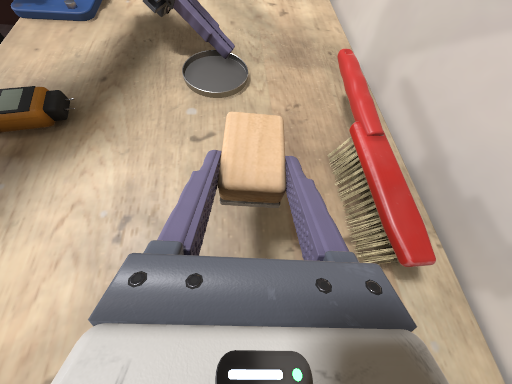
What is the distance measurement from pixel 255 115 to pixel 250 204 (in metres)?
0.075

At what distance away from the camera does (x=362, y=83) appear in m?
0.243

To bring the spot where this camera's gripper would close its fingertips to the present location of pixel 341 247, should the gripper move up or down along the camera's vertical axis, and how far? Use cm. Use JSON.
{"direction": "down", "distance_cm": 4.8}

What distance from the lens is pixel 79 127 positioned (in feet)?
0.882

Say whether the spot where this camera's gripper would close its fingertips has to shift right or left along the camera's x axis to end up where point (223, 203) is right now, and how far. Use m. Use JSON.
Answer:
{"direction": "left", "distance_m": 0.024}

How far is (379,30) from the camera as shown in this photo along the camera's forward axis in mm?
333

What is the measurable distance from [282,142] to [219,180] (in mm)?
59

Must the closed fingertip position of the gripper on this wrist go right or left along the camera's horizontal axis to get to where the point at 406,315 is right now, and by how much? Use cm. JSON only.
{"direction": "right", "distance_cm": 4.3}

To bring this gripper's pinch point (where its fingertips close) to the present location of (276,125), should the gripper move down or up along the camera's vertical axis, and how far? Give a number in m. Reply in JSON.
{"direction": "up", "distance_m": 0.030}

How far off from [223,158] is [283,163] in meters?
0.045

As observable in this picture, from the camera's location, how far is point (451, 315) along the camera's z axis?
20.9 centimetres

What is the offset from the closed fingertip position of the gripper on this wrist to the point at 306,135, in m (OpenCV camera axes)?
(0.078, -0.059, 0.130)

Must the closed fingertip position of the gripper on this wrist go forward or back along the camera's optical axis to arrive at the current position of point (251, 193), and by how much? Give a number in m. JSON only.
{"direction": "back", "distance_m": 0.023}

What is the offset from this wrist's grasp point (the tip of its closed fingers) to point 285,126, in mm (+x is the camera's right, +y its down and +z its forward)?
(47, -74, 134)

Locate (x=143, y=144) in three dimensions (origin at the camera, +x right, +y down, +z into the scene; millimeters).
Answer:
(-150, -63, 266)

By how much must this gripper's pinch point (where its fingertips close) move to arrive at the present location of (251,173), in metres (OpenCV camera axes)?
(-0.001, 0.012, -0.024)

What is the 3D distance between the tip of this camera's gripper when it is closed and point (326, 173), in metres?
0.143

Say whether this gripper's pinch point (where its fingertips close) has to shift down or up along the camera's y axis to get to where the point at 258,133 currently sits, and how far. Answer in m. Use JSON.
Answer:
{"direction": "up", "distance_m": 0.022}

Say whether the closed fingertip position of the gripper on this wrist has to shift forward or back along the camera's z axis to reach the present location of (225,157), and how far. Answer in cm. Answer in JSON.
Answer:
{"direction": "back", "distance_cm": 1.9}

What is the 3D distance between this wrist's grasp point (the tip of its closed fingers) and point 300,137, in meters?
0.155
